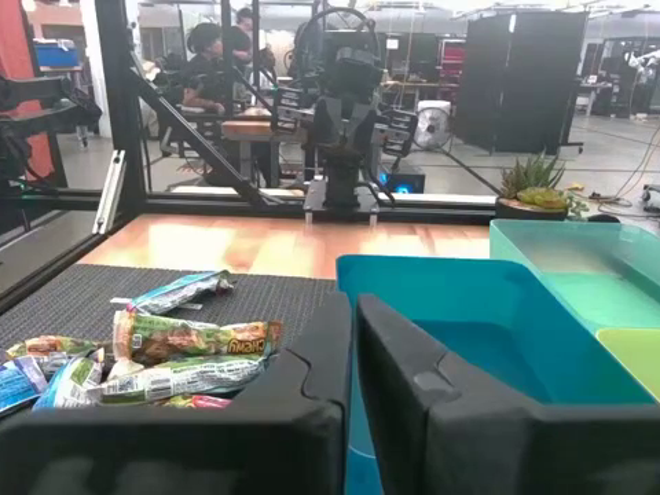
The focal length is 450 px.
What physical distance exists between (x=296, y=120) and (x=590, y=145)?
5.164 metres

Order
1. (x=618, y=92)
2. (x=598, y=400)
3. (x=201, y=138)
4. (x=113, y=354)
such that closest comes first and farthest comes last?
1. (x=598, y=400)
2. (x=113, y=354)
3. (x=201, y=138)
4. (x=618, y=92)

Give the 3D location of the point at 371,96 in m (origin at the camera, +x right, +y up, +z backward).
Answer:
(0.053, 0.194, -0.575)

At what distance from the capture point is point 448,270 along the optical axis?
1.472 feet

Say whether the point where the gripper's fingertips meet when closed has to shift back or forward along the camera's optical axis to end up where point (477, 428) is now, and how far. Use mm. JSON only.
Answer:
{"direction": "back", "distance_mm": 59}

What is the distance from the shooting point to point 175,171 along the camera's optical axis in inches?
34.96

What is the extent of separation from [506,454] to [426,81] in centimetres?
521.8

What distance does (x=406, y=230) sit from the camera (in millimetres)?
727

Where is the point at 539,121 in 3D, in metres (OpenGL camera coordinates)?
(2.244, 1.351, -4.837)

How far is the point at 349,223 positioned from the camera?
74.7cm

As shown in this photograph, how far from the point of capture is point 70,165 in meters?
3.743

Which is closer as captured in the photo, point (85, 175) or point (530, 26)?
point (85, 175)

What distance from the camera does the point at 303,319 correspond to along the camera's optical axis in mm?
458

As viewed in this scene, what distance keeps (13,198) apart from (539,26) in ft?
16.909

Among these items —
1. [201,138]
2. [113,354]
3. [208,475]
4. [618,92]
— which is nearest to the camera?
[208,475]

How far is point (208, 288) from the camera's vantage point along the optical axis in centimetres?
48.0

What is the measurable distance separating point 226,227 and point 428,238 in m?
0.317

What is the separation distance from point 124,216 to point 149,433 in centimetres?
77.6

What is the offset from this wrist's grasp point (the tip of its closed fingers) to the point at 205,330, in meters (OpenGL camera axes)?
(-0.109, -0.051, -0.255)

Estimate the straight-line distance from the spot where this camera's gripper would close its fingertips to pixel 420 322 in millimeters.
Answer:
366

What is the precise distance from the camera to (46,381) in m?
0.336

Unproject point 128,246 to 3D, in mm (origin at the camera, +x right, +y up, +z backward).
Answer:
(-286, 1, -619)

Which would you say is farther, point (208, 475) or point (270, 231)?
point (270, 231)

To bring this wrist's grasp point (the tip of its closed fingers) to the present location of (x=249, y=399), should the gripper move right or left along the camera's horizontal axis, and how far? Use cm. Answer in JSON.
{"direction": "left", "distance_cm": 1.7}

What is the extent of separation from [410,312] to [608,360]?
0.190m

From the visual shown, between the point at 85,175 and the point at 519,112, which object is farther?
the point at 519,112

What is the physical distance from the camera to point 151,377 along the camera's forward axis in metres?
0.304
